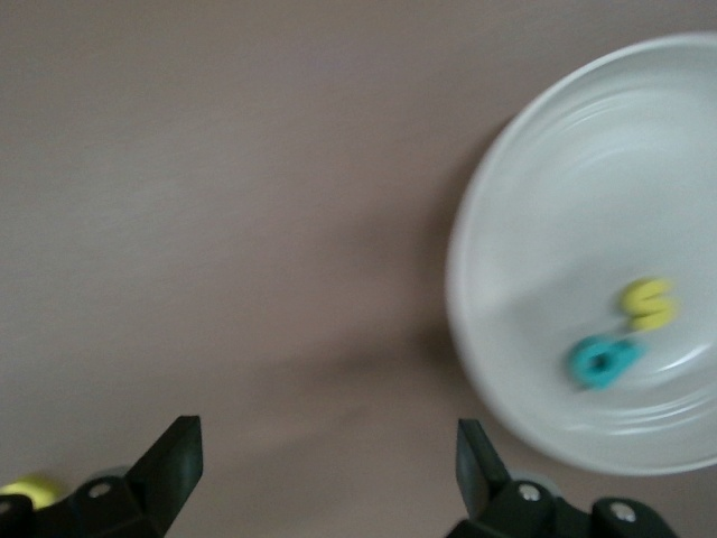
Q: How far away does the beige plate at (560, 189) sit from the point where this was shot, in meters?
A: ~0.205 m
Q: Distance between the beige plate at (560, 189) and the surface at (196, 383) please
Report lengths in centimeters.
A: ~20.8 cm
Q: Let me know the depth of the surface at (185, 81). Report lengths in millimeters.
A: ~205 mm
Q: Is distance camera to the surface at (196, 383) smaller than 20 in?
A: yep
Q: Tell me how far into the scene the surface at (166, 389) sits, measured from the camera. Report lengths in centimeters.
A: ~22.8 cm
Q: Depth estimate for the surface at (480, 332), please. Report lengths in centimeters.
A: ~20.9 cm
